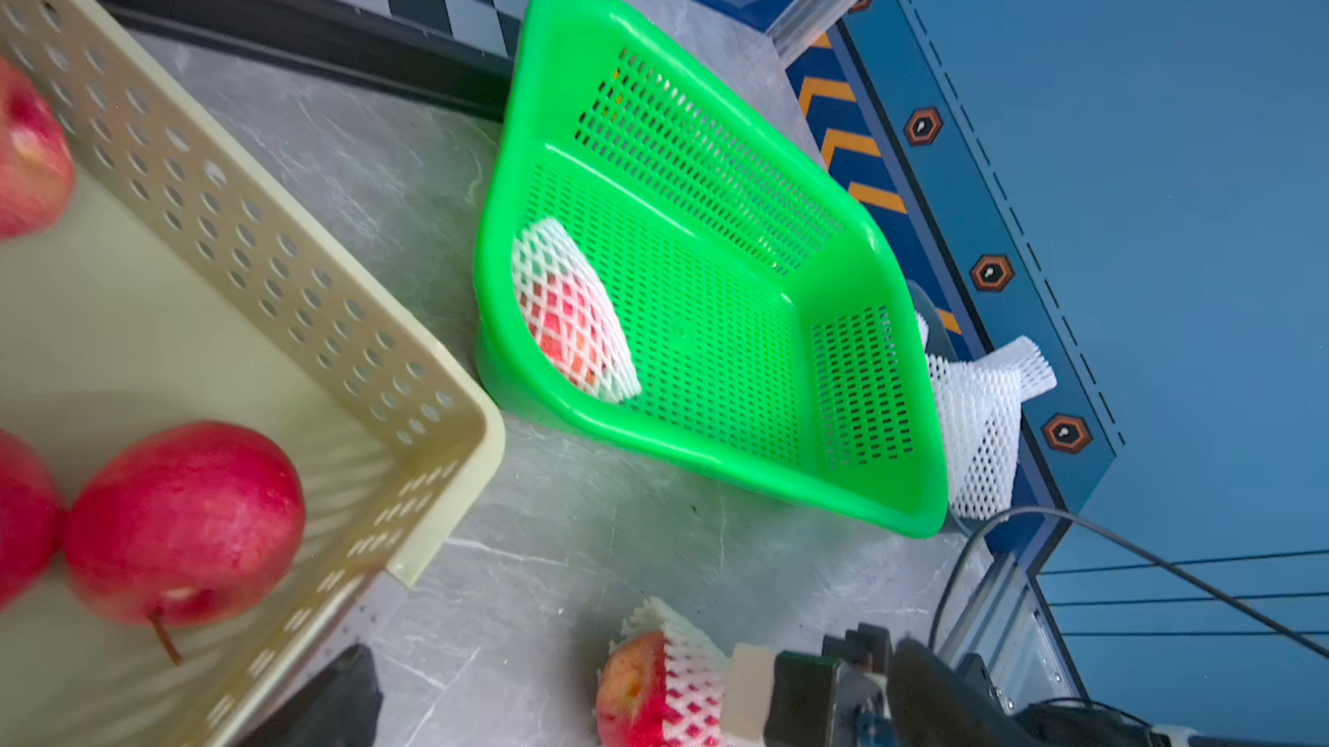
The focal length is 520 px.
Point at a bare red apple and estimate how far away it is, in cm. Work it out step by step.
Location: (187, 523)
Opposite edges: (164, 432), (204, 623)
Size in the image = sqrt((204 - 164)**2 + (623 - 432)**2) = 195 px
Real size ~ 5.7 cm
Distance = focal length * real size / size in the image = 520 * 5.7 / 195 = 15.2 cm
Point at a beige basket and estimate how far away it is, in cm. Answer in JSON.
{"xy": [187, 305], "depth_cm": 21.7}
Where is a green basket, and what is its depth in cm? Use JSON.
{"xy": [744, 262], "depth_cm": 48.2}
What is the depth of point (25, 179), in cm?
16.9
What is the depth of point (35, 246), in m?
0.193
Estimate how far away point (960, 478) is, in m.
0.472
